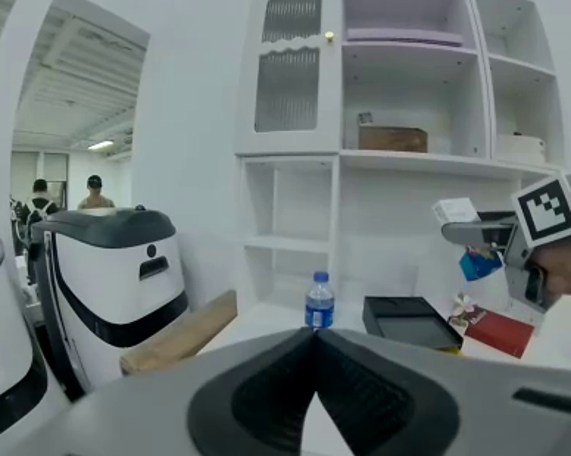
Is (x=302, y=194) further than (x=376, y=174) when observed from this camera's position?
Yes

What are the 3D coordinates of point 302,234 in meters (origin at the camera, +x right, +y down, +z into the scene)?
(0.067, 0.027, 0.888)

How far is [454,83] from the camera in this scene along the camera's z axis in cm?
53.5

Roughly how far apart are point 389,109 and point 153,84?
147.8cm

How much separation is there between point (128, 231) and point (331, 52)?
36.34 inches

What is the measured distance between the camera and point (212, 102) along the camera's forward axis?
1.031 m

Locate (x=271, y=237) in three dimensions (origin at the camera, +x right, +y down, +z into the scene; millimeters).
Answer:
(-43, 29, 683)

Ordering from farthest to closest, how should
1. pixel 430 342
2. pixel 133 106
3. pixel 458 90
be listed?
1. pixel 133 106
2. pixel 458 90
3. pixel 430 342

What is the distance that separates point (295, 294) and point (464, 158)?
0.720 m

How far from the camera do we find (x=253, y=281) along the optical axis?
733 millimetres

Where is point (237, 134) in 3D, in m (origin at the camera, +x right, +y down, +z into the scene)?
(-0.142, -0.267, 0.609)

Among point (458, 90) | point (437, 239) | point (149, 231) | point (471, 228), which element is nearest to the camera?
point (471, 228)

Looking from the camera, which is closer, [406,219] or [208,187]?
[406,219]

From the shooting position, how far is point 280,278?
905mm

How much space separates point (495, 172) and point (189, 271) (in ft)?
4.665

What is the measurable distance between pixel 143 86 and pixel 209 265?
4.428ft

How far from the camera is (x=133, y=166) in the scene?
4.484 ft

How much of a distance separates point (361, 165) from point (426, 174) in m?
0.264

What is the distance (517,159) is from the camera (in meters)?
0.432

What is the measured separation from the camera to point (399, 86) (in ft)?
2.142

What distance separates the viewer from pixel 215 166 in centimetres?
105.0

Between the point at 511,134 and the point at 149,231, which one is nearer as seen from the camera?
the point at 511,134

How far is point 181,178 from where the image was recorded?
1.153 m
